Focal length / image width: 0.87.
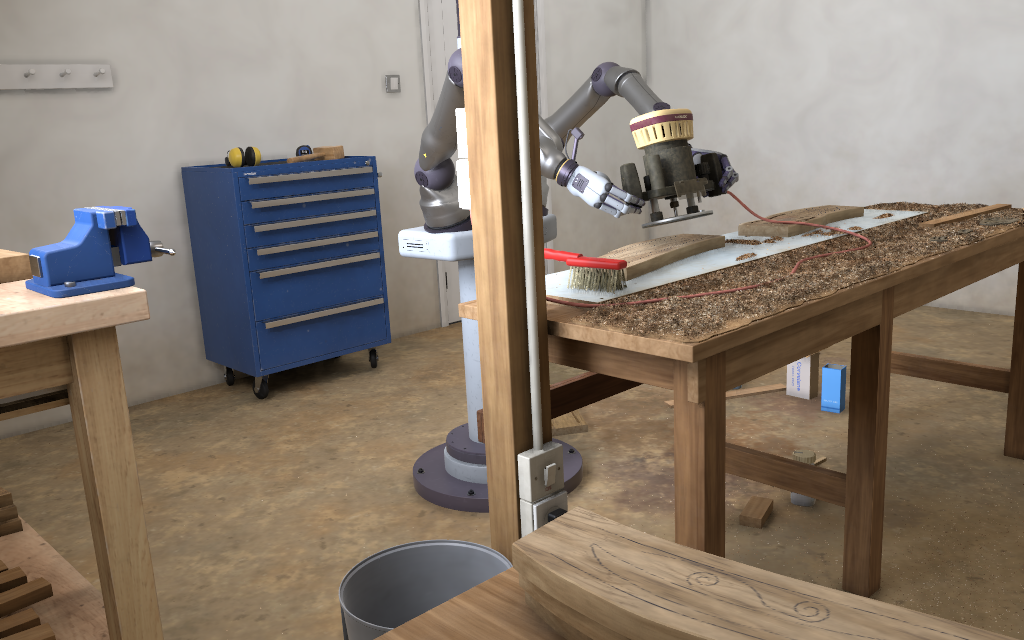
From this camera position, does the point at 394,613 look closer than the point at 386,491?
Yes

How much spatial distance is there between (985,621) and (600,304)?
114.1 cm

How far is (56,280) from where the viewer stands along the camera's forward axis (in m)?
1.438

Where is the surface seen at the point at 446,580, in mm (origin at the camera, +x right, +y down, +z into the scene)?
(-123, 488, 1678)

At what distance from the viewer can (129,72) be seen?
359.5 centimetres

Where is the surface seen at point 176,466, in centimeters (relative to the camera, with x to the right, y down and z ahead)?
(-115.4, 50.4, 307.8)

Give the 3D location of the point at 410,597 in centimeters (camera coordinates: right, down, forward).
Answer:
(-19.0, 51.9, 167.4)

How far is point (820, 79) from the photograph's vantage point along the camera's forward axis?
4996mm

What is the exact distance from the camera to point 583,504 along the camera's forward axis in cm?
262.2

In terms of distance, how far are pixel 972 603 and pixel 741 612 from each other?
152.0 centimetres

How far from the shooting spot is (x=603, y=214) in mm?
5720

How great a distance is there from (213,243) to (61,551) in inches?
60.72

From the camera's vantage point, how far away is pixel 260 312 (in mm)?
3626

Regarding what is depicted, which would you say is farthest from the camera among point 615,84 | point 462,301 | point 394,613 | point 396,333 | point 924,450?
point 396,333

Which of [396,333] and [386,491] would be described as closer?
[386,491]

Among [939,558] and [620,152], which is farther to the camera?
[620,152]

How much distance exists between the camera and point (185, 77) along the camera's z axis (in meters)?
3.753

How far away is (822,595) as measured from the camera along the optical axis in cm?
82.4

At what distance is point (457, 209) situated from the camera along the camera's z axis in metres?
2.461

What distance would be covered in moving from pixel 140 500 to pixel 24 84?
2.452 meters

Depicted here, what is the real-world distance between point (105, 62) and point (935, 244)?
3075 mm

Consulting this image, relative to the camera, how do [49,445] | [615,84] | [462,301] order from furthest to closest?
[49,445]
[462,301]
[615,84]

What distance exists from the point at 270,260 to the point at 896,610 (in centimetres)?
316.4
